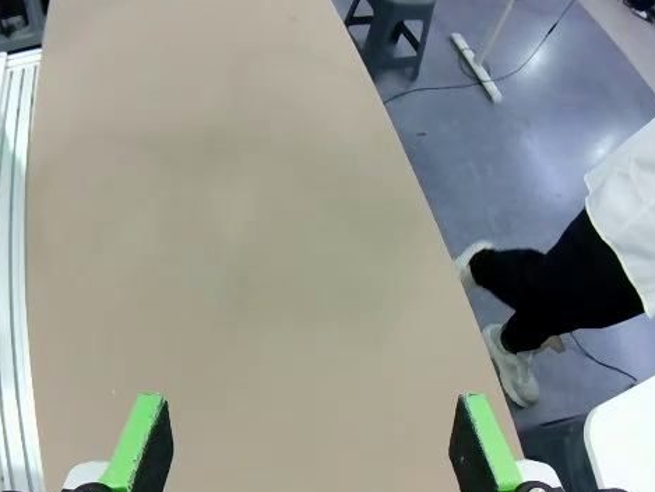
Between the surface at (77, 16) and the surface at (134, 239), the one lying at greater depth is the surface at (77, 16).
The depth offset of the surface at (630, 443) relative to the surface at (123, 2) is -25.0 cm.
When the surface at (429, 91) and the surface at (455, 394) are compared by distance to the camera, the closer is the surface at (455, 394).
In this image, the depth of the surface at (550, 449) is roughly 115.4 cm.
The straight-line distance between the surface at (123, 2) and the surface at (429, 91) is 166.2 cm.
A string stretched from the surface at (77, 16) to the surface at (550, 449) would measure 149.2 cm.
